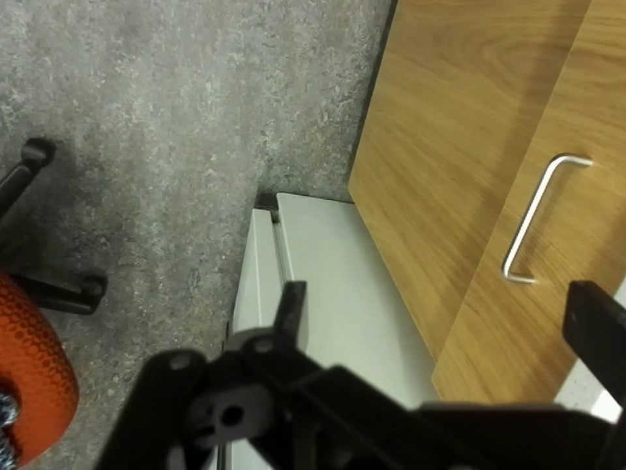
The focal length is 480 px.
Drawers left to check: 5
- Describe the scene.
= The view shows a mottled grey floor beside wood-look cabinet fronts and a white appliance or cabinet. Part of an orange seat and some black chair legs with casters are at the left. Black gripper parts are in the foreground at the bottom and right.
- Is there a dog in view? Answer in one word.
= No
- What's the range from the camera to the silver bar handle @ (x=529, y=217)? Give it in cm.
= 36.1
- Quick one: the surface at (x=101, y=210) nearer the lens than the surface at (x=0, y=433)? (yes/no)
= No
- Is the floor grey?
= Yes, it's grey.
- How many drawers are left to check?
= There are 5 drawers left to check.
